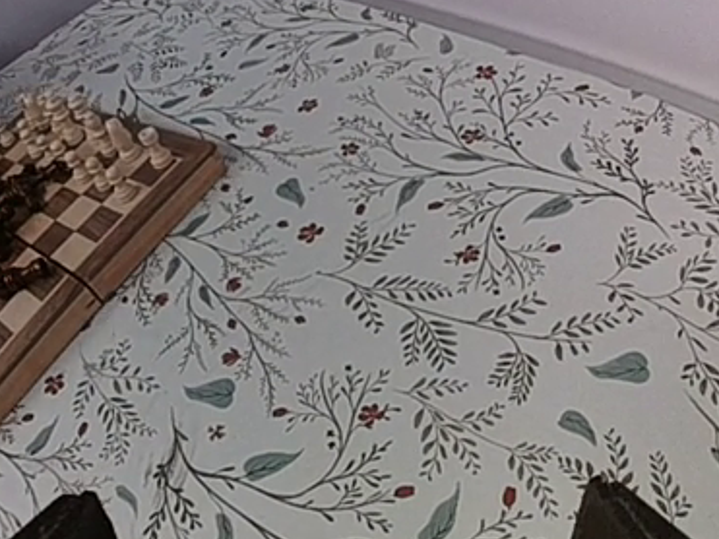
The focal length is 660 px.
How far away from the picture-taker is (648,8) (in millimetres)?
422

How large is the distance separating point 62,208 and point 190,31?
11.28 inches

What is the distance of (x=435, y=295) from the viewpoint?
378 millimetres

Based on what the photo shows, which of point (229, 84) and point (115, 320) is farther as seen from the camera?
point (229, 84)

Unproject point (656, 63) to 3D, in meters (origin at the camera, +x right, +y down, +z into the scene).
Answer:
(0.228, -0.151, 0.452)

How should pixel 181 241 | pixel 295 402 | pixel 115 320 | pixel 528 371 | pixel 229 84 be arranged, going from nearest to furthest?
pixel 528 371 → pixel 295 402 → pixel 115 320 → pixel 181 241 → pixel 229 84

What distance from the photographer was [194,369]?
38.8 cm

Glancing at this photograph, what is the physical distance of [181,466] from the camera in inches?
13.66

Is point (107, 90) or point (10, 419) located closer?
point (10, 419)

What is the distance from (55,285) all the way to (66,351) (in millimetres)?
48

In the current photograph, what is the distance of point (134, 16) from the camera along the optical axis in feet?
2.462

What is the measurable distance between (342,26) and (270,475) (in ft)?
1.404

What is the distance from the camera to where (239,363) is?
38.3 cm

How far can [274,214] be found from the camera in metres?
0.455

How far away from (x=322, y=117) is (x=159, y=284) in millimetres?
184

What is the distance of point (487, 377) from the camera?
0.338m

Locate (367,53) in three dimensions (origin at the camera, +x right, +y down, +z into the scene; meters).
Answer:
(0.007, -0.187, 0.553)

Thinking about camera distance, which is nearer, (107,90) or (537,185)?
(537,185)

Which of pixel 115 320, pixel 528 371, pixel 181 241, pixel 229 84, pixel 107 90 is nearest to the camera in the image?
pixel 528 371

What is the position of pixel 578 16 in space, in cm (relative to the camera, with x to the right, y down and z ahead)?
(17.6, -19.6, 47.8)

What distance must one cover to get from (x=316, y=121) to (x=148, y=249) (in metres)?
0.165

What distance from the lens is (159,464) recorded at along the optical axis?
1.148 feet

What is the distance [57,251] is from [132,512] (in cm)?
22.0
